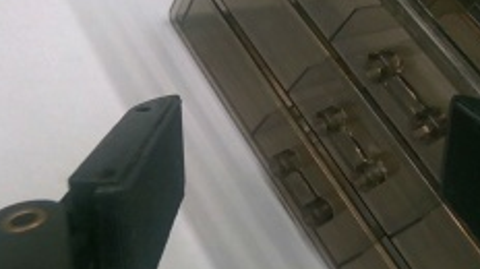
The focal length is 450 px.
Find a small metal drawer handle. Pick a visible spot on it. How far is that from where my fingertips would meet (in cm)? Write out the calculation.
Where the fingertips would meet: pixel (300, 123), depth ~ 11.2 cm
Small metal drawer handle: pixel (385, 67), depth ~ 14.9 cm
Forward = object depth - fingertip depth = 14.9 - 11.2 = 3.7 cm
Right of the fingertips ~ 3.1 cm
Down from the fingertips ~ -1.6 cm
Distance = sqrt(forward**2 + right**2 + down**2) = sqrt(3.7**2 + 3.1**2 + (-1.6)**2) = 5.1 cm
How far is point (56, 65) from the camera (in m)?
0.19
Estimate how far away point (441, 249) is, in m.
0.16
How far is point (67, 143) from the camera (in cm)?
17.6
